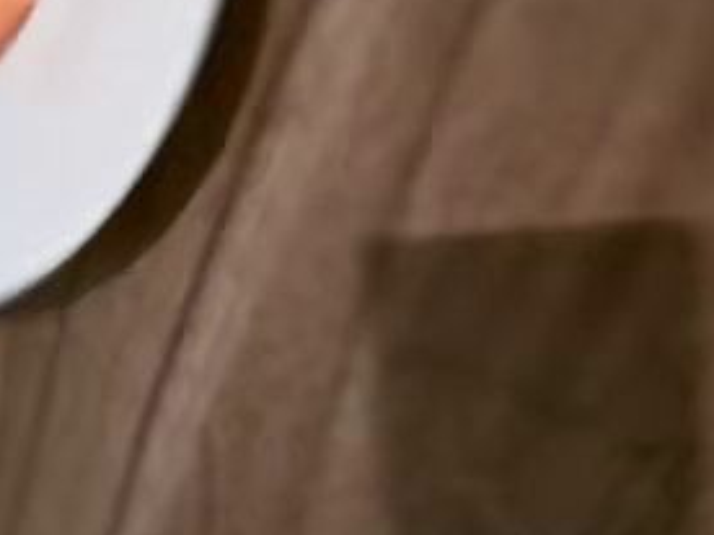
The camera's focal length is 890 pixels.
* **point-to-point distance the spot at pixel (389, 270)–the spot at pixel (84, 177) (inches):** 2
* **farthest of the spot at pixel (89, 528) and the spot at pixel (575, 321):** spot at pixel (89, 528)
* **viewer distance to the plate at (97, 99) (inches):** 6
